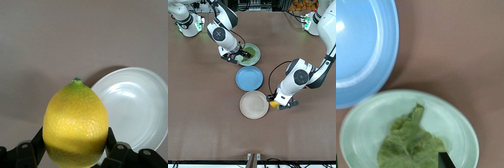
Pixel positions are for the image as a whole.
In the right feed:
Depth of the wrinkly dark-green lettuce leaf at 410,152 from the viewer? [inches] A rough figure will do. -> ~10 inches.
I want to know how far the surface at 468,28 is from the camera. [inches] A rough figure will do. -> ~8 inches.
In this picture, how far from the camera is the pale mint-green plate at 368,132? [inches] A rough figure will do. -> ~10 inches.
